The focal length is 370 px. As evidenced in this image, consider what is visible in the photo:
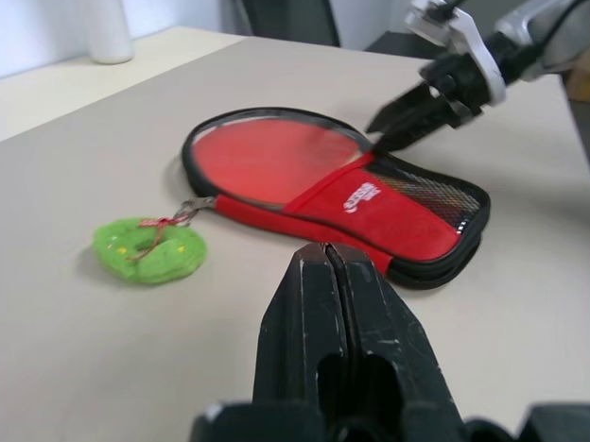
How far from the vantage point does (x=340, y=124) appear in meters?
0.403

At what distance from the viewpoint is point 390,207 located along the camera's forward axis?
285mm

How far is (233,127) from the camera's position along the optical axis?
1.313ft

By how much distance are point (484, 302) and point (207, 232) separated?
0.641 ft

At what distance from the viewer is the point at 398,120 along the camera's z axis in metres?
0.339

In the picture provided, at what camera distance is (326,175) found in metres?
0.327

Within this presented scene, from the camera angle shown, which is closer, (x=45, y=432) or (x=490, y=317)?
(x=45, y=432)

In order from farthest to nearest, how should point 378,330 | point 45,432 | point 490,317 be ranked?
1. point 490,317
2. point 45,432
3. point 378,330

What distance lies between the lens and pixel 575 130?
442mm

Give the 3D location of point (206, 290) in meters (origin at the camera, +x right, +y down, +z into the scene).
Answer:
(-0.056, 0.044, 0.235)

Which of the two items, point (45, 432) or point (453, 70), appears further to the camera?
point (453, 70)

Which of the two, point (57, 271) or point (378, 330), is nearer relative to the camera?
point (378, 330)

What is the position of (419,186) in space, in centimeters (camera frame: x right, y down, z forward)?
(10.3, -2.9, 30.9)

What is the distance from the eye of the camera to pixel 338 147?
0.372 meters

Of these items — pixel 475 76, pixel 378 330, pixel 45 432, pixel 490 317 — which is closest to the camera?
pixel 378 330

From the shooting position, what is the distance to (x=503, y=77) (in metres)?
0.303

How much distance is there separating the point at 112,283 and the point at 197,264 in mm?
54

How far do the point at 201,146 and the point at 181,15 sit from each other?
2.230 feet

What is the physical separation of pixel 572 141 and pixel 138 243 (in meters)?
0.467

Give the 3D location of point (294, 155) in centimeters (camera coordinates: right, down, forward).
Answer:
(0.0, -6.3, 35.9)

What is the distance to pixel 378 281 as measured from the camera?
7.3cm

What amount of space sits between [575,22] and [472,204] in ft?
0.505
